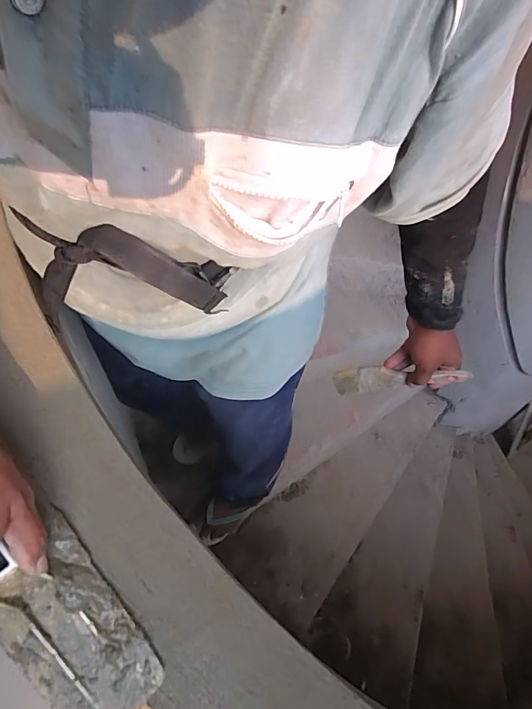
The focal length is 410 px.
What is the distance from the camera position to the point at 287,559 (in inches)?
49.73

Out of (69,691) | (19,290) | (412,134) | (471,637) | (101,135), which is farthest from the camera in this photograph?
(471,637)

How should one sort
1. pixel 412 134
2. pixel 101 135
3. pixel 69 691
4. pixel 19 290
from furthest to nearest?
pixel 19 290
pixel 69 691
pixel 412 134
pixel 101 135

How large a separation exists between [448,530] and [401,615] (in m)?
0.474

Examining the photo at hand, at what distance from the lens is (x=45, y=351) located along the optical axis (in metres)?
0.381

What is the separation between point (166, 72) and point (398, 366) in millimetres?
506

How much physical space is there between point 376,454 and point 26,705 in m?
1.454

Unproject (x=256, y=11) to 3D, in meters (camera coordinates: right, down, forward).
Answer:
(-0.003, -0.133, 0.160)

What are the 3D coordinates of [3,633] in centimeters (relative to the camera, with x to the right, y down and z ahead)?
(-19.4, 20.7, 30.7)

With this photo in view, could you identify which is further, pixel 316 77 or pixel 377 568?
pixel 377 568

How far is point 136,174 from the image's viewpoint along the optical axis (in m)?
0.220

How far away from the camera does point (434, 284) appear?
18.65 inches

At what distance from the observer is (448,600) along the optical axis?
58.53 inches

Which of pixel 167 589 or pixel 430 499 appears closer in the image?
pixel 167 589

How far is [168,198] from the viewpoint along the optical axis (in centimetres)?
23.8

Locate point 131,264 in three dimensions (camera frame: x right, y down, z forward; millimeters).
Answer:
(-95, -64, 296)

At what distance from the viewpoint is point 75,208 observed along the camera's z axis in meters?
0.262

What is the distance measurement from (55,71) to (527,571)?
86.87 inches

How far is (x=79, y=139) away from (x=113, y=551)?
0.308m

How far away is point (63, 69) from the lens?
16.8 cm

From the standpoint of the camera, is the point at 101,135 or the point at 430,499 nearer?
the point at 101,135

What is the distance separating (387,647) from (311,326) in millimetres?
1238

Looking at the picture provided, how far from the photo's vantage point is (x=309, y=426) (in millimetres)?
1246
